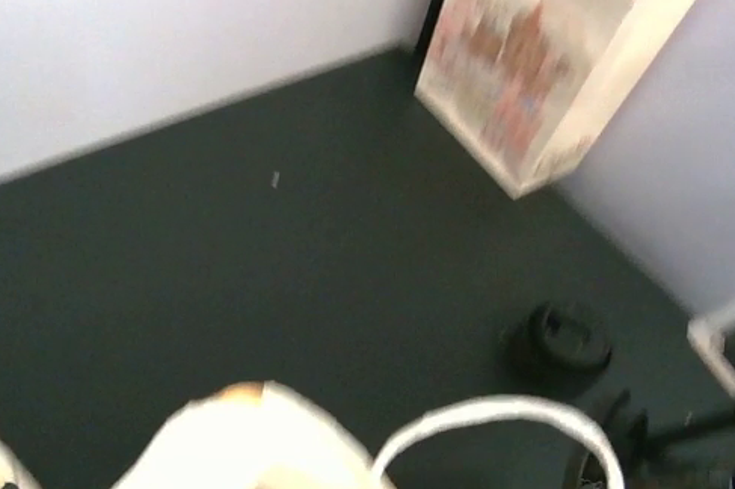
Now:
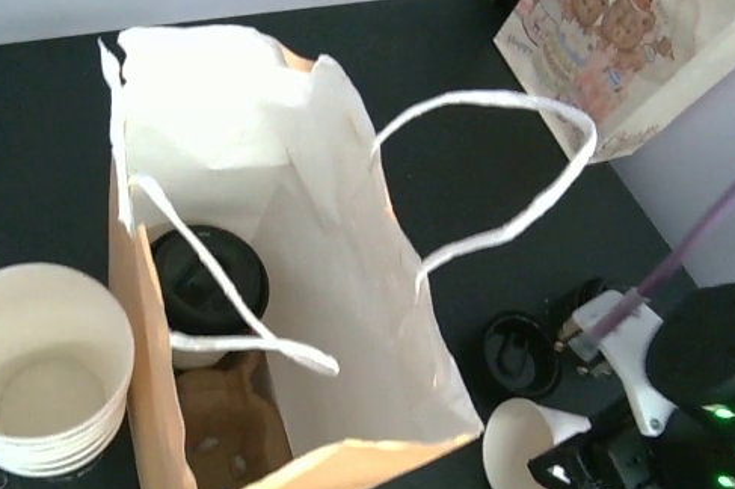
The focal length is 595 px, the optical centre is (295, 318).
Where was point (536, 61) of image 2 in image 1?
[458, 97]
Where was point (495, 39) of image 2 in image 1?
[418, 85]
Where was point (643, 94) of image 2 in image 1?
[558, 114]
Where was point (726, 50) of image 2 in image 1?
[625, 57]
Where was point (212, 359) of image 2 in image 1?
hidden
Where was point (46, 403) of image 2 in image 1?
out of view
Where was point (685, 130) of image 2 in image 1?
[619, 134]
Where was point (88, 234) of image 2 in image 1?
[34, 361]
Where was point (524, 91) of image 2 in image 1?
[455, 128]
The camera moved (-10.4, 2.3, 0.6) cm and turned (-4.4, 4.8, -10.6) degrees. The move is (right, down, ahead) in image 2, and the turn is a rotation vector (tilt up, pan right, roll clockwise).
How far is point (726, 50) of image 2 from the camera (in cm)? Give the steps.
Match in image 1: (625, 57)
Lens distortion: small
Without the rotation = (625, 57) rotated by (4.4, -4.8, 10.6) degrees = (617, 75)
Disparity in x = 617 - 726 = -109 px
Pixels from centre = 617 - 295 = 322 px
Depth = (focal length * move right - pixels from centre * move ahead) / disparity = (595 * (-10.4) - 322 * 0.6) / (-109) = (-6188 - 193.2) / (-109) = -6381.2 / (-109) = 58.5 cm
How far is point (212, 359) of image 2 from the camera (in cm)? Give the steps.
Match in image 1: hidden, so can't triangulate
Depth by eye ~ 45.4 cm
